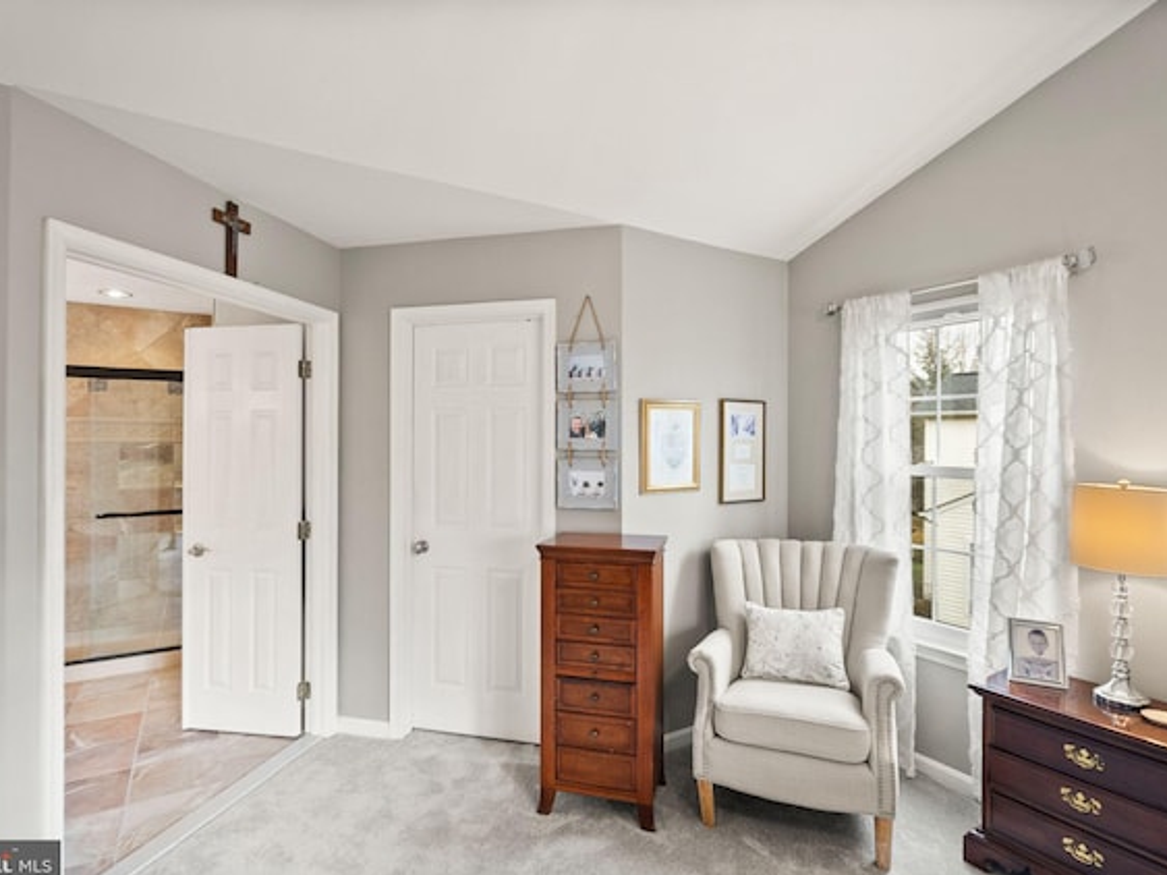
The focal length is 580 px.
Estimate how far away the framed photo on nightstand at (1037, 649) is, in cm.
198.4
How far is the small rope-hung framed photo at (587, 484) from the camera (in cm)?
269.9
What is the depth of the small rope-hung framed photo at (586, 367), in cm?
269.3
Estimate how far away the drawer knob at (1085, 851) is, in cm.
174.6
